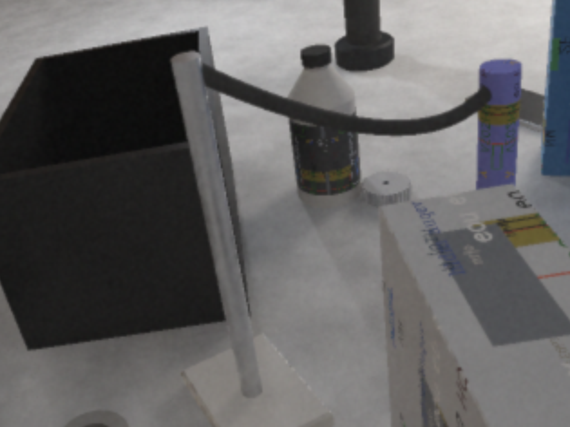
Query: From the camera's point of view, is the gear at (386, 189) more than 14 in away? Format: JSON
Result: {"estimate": true}
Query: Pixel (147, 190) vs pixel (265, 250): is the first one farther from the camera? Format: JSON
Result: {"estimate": false}
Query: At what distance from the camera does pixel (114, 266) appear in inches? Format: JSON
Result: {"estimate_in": 21.6}
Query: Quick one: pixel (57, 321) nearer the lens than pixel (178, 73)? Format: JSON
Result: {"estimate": false}
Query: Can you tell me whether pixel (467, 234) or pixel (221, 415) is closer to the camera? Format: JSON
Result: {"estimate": "pixel (467, 234)"}
